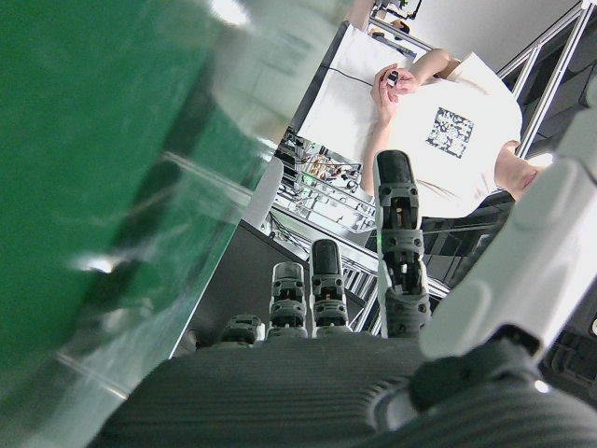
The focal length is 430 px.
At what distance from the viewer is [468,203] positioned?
131.9cm

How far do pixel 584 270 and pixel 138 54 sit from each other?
87mm

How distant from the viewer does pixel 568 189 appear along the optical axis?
7.9 centimetres

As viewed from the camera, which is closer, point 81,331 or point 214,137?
point 81,331

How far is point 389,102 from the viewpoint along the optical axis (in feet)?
3.919

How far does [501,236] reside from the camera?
8.6 centimetres

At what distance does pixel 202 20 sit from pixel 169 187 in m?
0.046

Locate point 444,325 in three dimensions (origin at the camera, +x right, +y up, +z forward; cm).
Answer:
(2.8, -1.9, 8.5)

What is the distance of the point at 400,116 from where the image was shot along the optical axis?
123.8 cm

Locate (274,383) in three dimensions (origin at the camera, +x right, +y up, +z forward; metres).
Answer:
(-0.005, -0.032, 0.089)

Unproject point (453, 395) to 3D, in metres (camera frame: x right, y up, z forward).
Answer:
(0.028, -0.030, 0.077)

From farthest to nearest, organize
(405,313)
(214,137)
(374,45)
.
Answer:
1. (374,45)
2. (405,313)
3. (214,137)

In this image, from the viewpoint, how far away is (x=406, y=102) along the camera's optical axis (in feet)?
4.039

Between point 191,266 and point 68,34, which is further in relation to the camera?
point 191,266

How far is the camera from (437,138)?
125.0cm

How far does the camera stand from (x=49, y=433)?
0.382ft

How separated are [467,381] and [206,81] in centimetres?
8.8

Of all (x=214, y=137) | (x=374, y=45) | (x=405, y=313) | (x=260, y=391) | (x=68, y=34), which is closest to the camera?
(x=68, y=34)

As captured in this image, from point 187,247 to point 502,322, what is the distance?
0.138m

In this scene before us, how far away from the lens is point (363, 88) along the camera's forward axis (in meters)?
1.221

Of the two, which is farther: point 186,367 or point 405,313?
point 405,313

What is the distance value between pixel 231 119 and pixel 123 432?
10.0 cm
